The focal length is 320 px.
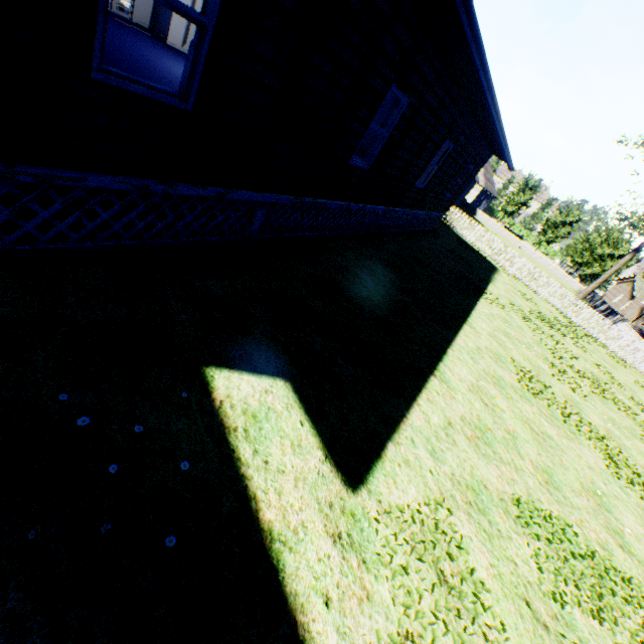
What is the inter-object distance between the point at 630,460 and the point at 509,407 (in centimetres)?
460

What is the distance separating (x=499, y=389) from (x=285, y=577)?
21.5 ft

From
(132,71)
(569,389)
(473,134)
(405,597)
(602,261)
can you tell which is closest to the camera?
(405,597)

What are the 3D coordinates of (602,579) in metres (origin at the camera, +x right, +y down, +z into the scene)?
(3.99, 3.66, 4.59)

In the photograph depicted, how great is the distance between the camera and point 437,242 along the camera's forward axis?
1678cm

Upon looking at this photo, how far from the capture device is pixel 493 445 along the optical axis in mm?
5648

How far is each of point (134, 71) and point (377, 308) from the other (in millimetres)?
7595

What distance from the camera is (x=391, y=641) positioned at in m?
2.69

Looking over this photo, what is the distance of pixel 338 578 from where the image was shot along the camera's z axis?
284 centimetres

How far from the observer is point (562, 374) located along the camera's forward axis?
11.0m

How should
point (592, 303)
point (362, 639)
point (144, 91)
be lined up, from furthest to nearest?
point (592, 303)
point (144, 91)
point (362, 639)

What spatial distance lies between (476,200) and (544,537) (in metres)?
59.3

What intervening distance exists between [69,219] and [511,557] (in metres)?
6.66

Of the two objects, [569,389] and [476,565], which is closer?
[476,565]

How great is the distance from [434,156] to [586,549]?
34.1 feet

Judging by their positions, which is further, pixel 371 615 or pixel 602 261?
pixel 602 261

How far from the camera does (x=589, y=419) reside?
9.15 m

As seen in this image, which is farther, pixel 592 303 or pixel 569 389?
pixel 592 303

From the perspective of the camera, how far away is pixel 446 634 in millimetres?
2912

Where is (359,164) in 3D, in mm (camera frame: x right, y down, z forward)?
(862, -3595, 7352)

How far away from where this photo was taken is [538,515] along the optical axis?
191 inches

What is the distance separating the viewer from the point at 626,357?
1973 cm

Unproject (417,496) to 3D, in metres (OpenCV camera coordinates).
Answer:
(1.17, 2.14, 3.95)
